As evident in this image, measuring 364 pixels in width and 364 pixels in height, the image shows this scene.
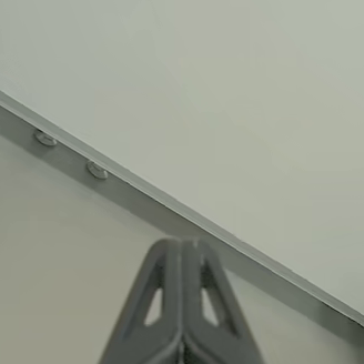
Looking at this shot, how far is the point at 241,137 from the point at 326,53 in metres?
0.154

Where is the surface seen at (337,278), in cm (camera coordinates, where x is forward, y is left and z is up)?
(89.1, -26.1, -16.2)

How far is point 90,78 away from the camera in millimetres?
757

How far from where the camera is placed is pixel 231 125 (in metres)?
0.769

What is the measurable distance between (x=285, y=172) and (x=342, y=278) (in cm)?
23.0

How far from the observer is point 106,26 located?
71.8 cm

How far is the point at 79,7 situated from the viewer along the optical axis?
0.709 meters

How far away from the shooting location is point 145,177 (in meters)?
0.832

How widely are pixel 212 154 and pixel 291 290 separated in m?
0.360

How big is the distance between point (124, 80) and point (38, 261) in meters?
0.270

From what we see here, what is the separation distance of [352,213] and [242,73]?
27.3 centimetres

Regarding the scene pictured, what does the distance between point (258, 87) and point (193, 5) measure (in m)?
0.131

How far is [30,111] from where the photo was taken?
79.4 cm

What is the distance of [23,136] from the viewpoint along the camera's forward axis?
882 mm

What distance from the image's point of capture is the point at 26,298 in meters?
0.657

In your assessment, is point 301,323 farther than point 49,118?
Yes

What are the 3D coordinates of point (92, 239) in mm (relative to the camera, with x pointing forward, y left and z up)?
(802, 133, -86)

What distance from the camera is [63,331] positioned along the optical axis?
0.655 metres

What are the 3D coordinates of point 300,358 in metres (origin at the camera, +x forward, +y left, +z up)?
(0.876, -0.200, -0.294)
